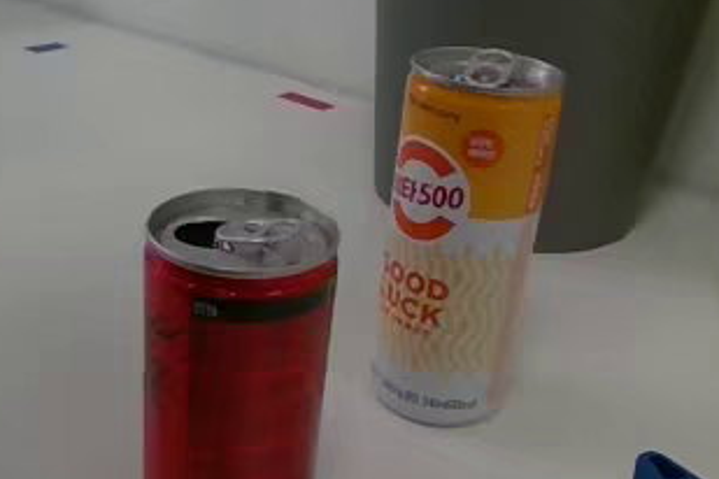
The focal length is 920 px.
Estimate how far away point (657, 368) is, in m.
0.397
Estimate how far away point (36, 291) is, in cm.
41.7
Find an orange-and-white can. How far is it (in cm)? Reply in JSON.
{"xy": [466, 233], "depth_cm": 30.8}
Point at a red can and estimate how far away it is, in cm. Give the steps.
Location: (236, 380)
Endpoints: (146, 380), (325, 382)
Size in the image = √((325 - 146)² + (382 - 380)²) = 179 px
Physical size ≈ 4.9 cm
Depth = focal length × physical size / size in the image = 920 × 4.9 / 179 = 25.2 cm
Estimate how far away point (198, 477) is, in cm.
25.2
